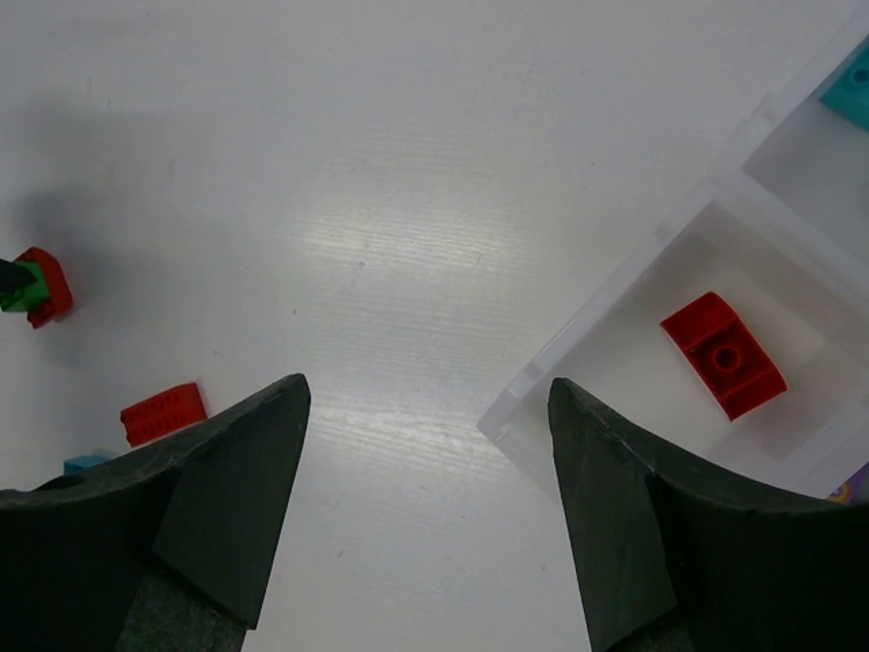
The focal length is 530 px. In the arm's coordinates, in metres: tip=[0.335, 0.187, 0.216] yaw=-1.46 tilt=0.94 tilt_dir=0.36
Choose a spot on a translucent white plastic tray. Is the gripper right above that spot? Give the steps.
Translucent white plastic tray: at (611, 292)
Going straight down, the gripper lands at: (517, 364)
Offset right in the image ≈ 0.045 m
Offset up in the image ≈ 0.034 m
Image right, in the arm's axes = (cos(yaw), sin(yaw)) = (cos(-1.46), sin(-1.46)) = (0.111, -0.994)
Image up, in the arm's axes = (-sin(yaw), cos(yaw)) = (0.994, 0.111)
Move = offset right × image right + offset up × image up = 0.045 × (0.111, -0.994) + 0.034 × (0.994, 0.111) = (0.039, -0.041) m
Goal = tip + move = (0.335, 0.187) + (0.039, -0.041) = (0.374, 0.146) m
Length of the move = √(0.039² + (-0.041)²) = 0.057 m
Lined up (within 0.02 m)? 0.057 ≥ 0.02, so no
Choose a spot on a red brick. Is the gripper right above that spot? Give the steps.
Red brick: at (724, 356)
Going straight down, the gripper lands at: (517, 364)
Offset right in the image ≈ 0.098 m
Offset up in the image ≈ 0.003 m
Image right, in the arm's axes = (cos(yaw), sin(yaw)) = (cos(-1.46), sin(-1.46)) = (0.111, -0.994)
Image up, in the arm's axes = (-sin(yaw), cos(yaw)) = (0.994, 0.111)
Move = offset right × image right + offset up × image up = 0.098 × (0.111, -0.994) + 0.003 × (0.994, 0.111) = (0.014, -0.097) m
Goal = tip + move = (0.335, 0.187) + (0.014, -0.097) = (0.349, 0.090) m
Length of the move = √(0.014² + (-0.097)²) = 0.098 m
Lined up (within 0.02 m)? 0.098 ≥ 0.02, so no
